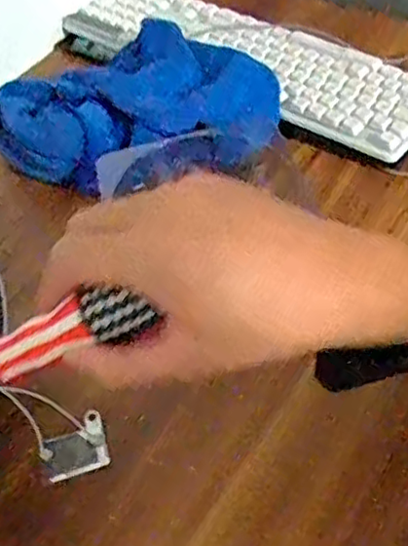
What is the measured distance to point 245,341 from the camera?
0.899 feet

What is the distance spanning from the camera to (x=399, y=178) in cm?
57.7

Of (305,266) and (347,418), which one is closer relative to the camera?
(305,266)

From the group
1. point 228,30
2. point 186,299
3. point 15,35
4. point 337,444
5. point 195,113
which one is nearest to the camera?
point 186,299

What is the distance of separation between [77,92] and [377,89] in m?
0.285

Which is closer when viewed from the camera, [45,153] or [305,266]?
[305,266]

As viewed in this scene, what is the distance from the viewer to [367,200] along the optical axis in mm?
590

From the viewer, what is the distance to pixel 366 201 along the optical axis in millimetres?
591

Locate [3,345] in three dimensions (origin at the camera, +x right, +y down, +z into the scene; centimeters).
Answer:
(-9.7, 3.6, 31.7)

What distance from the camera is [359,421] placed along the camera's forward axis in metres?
0.410

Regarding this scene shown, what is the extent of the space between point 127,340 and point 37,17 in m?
0.922

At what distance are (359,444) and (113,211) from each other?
0.765 feet

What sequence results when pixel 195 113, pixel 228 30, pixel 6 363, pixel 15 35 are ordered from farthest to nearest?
1. pixel 15 35
2. pixel 228 30
3. pixel 195 113
4. pixel 6 363

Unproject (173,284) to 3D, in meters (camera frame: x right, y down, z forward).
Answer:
(-0.013, 0.005, 0.272)

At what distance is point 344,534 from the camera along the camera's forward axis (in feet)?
1.287

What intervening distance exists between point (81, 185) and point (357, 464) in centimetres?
36.2

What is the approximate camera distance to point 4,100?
2.020 ft

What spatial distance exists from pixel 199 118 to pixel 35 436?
321mm

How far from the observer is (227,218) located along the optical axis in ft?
0.921

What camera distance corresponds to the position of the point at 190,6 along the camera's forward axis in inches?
31.35

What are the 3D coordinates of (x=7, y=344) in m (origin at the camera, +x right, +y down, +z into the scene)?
(-0.095, 0.035, 0.317)

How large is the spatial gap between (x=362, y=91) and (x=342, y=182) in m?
0.103

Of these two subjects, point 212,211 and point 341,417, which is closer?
point 212,211
